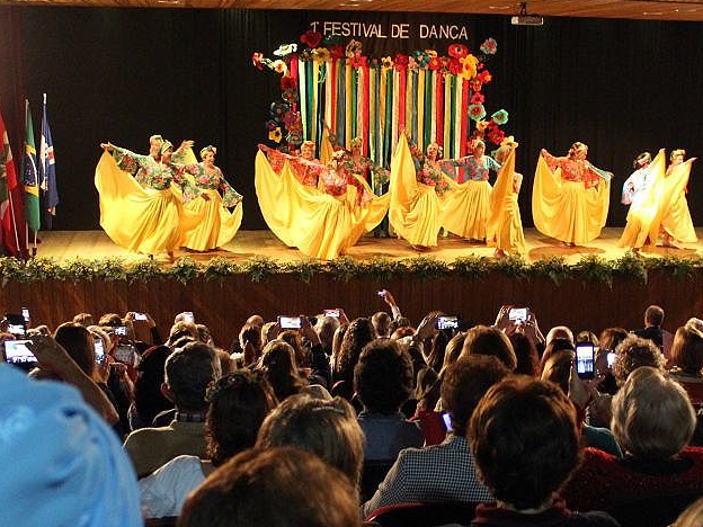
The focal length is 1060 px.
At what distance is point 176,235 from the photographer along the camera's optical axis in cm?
1119

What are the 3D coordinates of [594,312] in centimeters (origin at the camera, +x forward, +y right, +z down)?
(1070, 249, 50)

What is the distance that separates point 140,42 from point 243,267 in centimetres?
470

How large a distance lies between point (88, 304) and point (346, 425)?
27.0 ft

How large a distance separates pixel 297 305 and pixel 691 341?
644 cm

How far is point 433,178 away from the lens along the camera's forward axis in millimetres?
12065

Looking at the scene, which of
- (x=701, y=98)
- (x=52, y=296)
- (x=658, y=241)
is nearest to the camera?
(x=52, y=296)

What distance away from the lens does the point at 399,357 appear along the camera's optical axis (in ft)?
11.5

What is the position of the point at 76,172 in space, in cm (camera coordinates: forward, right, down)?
(1388, -353, -116)

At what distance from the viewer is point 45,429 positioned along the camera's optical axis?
36.9 inches

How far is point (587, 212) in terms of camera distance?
1225cm

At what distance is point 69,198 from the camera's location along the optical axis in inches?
548

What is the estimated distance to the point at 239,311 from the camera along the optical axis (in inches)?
410

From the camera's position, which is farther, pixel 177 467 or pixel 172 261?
pixel 172 261

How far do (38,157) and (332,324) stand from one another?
234 inches

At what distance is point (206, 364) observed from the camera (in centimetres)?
337

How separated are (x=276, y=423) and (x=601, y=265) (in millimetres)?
8719

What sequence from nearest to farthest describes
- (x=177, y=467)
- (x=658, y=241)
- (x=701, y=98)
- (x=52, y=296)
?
1. (x=177, y=467)
2. (x=52, y=296)
3. (x=658, y=241)
4. (x=701, y=98)

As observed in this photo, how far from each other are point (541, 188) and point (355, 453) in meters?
10.4

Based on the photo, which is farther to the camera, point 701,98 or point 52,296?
point 701,98

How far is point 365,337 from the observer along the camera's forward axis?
5011 mm

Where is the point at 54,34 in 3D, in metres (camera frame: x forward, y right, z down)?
(13.51, -3.68, -2.84)

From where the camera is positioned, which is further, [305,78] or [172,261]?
[305,78]
